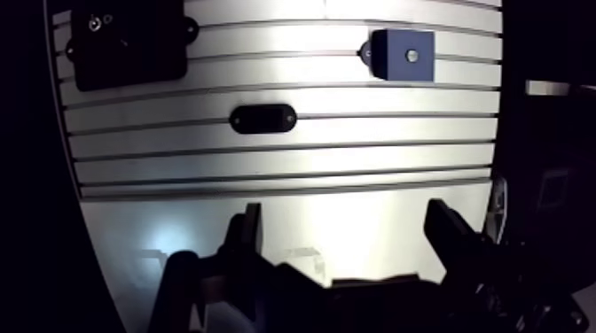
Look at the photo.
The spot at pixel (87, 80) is 1.6 centimeters above the table.
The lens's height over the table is 53.3 centimeters.
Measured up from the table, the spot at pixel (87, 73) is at 1.6 centimeters.
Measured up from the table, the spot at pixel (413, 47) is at 7.5 centimeters.
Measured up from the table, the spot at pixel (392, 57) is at 7.5 centimeters.
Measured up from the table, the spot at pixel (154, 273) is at 0.0 centimeters.
